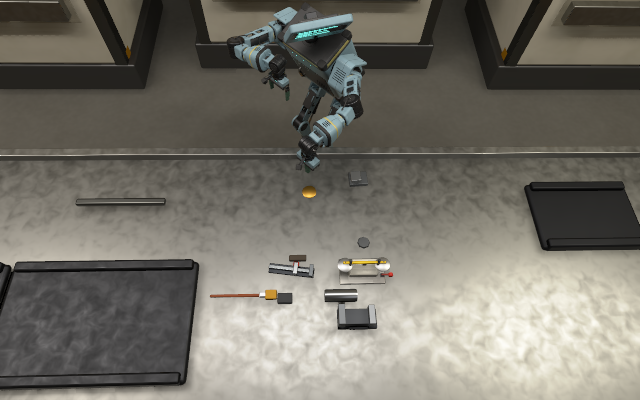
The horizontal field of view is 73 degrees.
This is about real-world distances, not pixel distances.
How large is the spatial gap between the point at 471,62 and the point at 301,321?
313.7cm

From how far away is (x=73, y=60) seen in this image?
344.9cm

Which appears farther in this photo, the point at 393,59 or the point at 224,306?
the point at 393,59

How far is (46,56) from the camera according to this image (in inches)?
134.11

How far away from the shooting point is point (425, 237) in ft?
7.258

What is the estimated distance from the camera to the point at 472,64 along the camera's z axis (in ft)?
13.227

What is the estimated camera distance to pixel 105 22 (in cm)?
314.8

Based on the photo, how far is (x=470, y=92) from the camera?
12.668 feet

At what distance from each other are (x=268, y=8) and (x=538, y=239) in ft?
8.345

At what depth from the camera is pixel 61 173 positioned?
233.1 centimetres

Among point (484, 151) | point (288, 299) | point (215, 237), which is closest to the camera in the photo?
point (288, 299)

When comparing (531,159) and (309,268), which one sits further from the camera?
(531,159)

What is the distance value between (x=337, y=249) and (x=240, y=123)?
1855 millimetres

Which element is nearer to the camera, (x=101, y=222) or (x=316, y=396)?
(x=316, y=396)

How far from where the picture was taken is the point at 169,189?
7.557 feet

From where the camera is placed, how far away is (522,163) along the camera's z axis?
2.454m

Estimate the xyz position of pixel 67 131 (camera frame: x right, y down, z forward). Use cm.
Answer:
(-204.8, -55.6, 352.2)

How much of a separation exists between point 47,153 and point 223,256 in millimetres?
1139

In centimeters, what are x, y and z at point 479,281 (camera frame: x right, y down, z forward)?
(77.4, 39.5, 210.7)

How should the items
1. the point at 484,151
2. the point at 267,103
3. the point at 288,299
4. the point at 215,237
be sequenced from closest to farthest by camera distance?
1. the point at 288,299
2. the point at 215,237
3. the point at 484,151
4. the point at 267,103

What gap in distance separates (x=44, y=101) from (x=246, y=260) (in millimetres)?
2742

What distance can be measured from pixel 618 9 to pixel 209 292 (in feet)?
10.975

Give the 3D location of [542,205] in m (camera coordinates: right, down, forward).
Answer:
(1.167, 0.029, 2.278)
